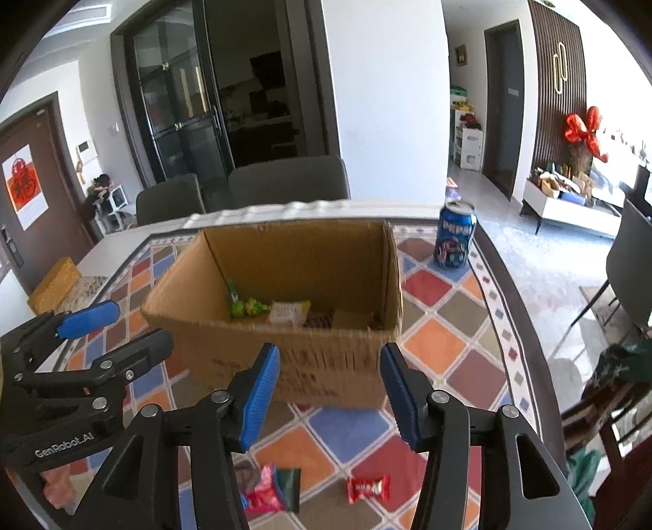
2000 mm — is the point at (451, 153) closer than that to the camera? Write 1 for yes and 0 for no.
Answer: 0
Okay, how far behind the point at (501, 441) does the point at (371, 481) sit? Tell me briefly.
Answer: Close to 132 mm.
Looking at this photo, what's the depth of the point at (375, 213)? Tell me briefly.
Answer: 567 mm, roughly.
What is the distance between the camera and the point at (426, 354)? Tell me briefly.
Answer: It's 289 mm away.
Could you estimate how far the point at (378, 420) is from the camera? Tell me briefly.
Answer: That's 236 mm.
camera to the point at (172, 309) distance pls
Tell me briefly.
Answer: Depth: 231 mm.
